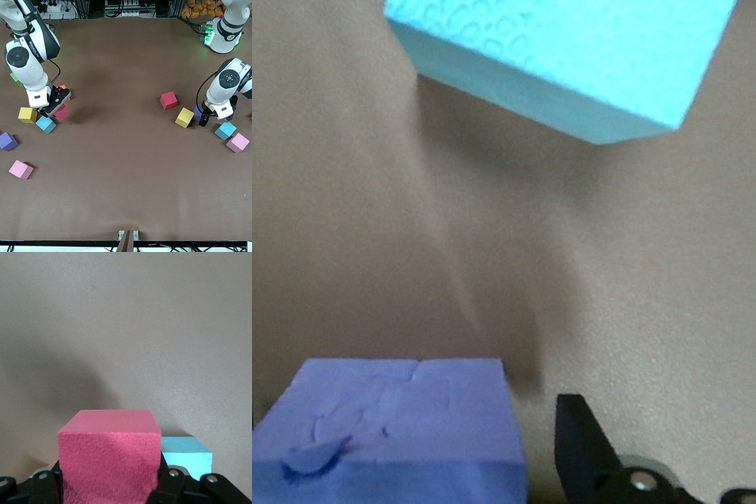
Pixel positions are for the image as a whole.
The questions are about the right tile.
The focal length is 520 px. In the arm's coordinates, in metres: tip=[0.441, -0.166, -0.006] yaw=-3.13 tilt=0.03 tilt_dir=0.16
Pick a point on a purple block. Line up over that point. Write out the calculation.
Purple block: pixel (382, 447)
Going straight down, the gripper lands at: (405, 416)
Gap right in the image ~ 0.000 m
Gap up in the image ~ 0.019 m, after correcting for the viewing angle (in raw pixels, the point is below the landing spot)
Image right, in the arm's axes = (cos(yaw), sin(yaw)) = (cos(-3.13), sin(-3.13)) = (-1.000, -0.012)
Image up, in the arm's axes = (-sin(yaw), cos(yaw)) = (0.012, -1.000)
Move = gap right * image right + gap up * image up = 0.000 * (-1.000, -0.012) + 0.019 * (0.012, -1.000) = (0.000, -0.019) m
Goal = tip + move = (0.441, -0.166) + (0.000, -0.019) = (0.441, -0.185) m
Distance to move = sqrt(0.000**2 + (-0.019)**2) = 0.019 m
Lined up before the move (within 0.02 m)? 0.019 < 0.02, so yes
